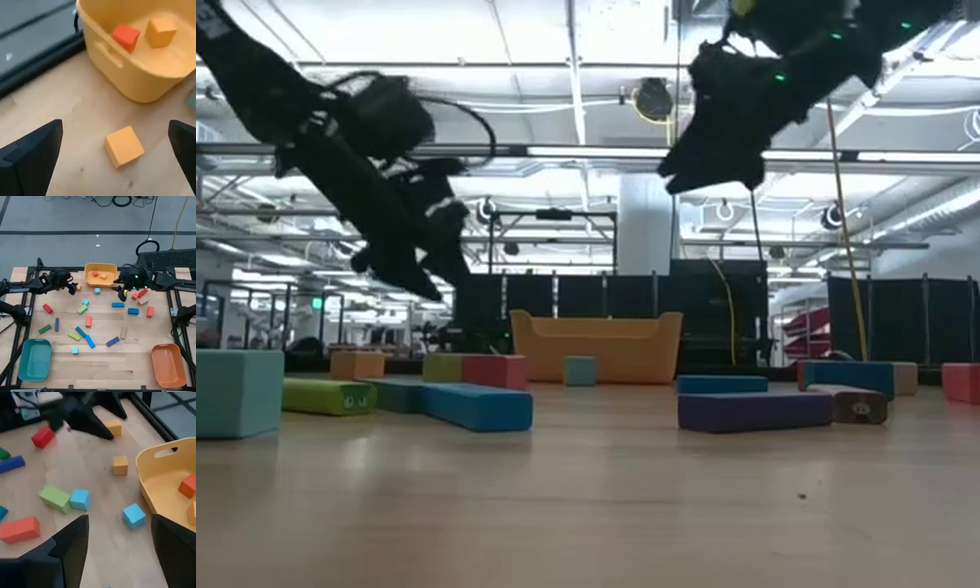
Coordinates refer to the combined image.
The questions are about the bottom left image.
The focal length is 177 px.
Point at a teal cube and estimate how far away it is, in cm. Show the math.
Pixel: (134, 515)
Edges: (127, 506), (140, 527)
Span in pixels = √((140 - 127)² + (527 - 506)²) = 25 px
True span ≈ 4.4 cm
Depth = focal length · true span / span in pixels = 177 · 4.4 / 25 = 31.2 cm
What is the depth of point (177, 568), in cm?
7.4
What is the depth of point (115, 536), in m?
0.312
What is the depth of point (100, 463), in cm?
41.6
